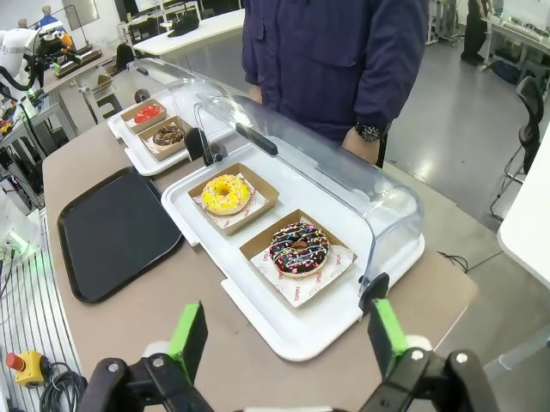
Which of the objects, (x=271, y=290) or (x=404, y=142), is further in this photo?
(x=404, y=142)

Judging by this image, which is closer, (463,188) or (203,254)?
(203,254)

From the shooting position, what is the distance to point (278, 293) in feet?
1.471

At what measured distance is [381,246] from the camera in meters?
0.333

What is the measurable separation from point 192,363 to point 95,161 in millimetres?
872

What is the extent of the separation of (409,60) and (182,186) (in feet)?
1.652

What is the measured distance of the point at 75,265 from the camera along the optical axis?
0.561 meters

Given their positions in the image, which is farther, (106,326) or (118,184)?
(118,184)

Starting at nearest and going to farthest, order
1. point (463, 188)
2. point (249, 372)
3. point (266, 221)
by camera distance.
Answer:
point (249, 372), point (266, 221), point (463, 188)

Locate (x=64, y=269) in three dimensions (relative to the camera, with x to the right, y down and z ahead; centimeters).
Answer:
(-43.3, 11.4, 55.8)

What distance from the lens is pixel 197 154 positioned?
660 mm

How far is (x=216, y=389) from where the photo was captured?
1.254ft

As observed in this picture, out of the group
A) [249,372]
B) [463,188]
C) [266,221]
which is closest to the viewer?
[249,372]

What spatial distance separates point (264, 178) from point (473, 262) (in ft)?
3.700

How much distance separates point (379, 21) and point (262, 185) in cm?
37.3

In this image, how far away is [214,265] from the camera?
51.0 cm

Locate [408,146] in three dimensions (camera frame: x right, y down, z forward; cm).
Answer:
(88.8, -44.6, 184.7)

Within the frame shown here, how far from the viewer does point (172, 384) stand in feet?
0.271

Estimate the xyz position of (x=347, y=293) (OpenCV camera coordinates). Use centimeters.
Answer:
(10.9, 10.9, 42.4)

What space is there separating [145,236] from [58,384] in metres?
0.348

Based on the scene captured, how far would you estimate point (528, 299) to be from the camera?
0.998 m

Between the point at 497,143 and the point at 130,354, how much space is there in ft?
7.382

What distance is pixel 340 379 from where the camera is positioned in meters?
0.352
